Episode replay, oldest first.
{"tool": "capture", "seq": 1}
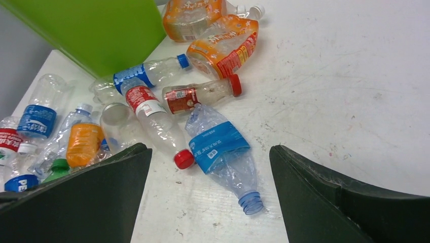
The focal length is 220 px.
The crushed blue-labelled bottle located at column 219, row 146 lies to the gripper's right.
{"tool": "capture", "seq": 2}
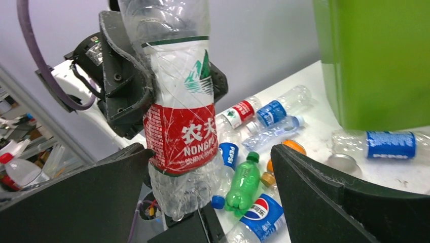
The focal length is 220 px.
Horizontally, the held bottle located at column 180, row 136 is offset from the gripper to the left.
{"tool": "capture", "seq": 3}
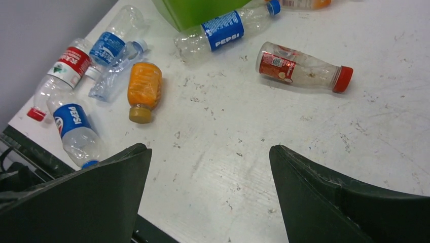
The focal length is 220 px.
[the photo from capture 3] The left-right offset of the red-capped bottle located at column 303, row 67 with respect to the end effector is 147 mm right.
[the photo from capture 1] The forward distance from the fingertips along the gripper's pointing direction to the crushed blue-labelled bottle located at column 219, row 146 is 114 mm.
